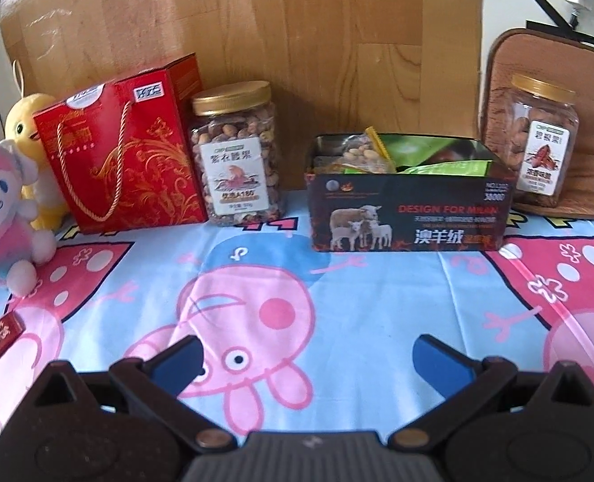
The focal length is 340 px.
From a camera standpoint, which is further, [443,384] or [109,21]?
[109,21]

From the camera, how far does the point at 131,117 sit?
309 millimetres

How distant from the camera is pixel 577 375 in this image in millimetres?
66

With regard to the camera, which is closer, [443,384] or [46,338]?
[443,384]

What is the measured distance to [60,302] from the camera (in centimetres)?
30.0

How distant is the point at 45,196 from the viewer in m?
0.38

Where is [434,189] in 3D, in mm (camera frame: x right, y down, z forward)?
(118, -45, 271)

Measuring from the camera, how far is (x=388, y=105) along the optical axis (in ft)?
1.38

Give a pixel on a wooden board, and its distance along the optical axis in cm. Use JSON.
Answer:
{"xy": [233, 19], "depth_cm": 35.6}

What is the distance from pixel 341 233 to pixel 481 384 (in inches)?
9.48

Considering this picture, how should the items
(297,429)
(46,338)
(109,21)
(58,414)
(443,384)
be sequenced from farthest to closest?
(109,21) → (46,338) → (297,429) → (443,384) → (58,414)

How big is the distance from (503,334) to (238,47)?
435mm

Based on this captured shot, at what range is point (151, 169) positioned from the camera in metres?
0.35

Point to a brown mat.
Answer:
(591, 141)

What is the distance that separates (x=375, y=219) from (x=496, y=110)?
281 mm

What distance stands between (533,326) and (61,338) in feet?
1.41

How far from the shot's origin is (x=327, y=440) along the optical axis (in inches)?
2.20

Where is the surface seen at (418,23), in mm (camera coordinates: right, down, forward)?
(150, -281, 339)

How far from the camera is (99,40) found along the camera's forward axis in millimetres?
360
